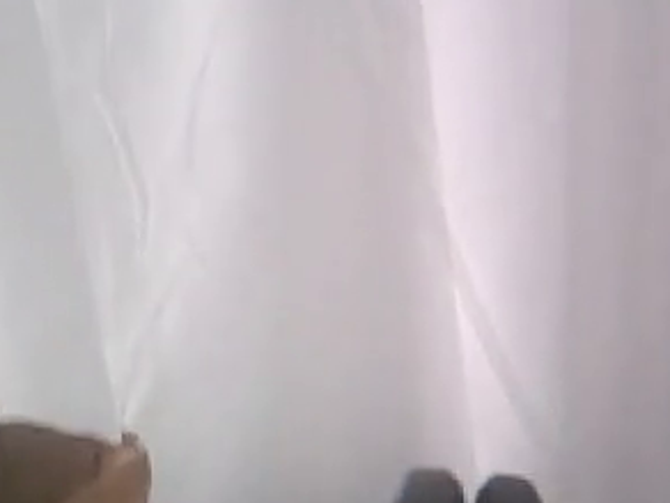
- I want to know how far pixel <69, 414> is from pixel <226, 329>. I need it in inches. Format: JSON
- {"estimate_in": 4.8}
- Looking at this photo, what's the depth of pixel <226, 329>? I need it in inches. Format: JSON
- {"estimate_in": 31.5}
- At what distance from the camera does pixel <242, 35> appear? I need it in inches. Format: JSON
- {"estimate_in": 28.4}
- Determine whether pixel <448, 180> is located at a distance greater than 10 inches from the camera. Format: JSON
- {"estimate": true}
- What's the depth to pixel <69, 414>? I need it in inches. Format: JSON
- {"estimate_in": 31.9}
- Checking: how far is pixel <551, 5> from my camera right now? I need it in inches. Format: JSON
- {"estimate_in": 28.2}
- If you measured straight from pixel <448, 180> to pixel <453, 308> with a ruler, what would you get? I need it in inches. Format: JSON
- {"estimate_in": 4.0}
